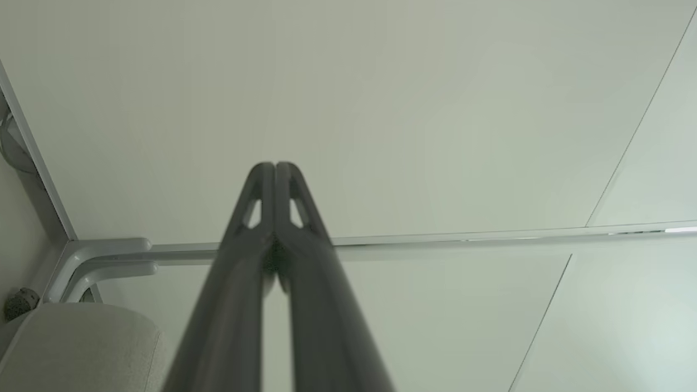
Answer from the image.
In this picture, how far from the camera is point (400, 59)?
approx. 69.5 centimetres
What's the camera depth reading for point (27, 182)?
approx. 77.7 centimetres
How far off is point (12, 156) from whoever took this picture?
approx. 71.8 centimetres
